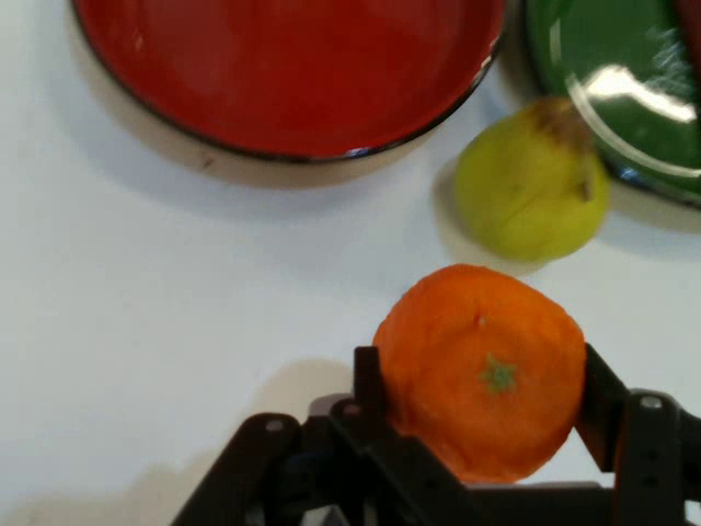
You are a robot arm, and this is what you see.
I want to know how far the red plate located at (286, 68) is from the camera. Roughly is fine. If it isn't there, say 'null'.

39 cm

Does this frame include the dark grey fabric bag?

No

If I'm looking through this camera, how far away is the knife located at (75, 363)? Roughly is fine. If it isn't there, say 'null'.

null

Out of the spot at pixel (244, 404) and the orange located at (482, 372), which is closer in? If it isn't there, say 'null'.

The orange located at (482, 372)

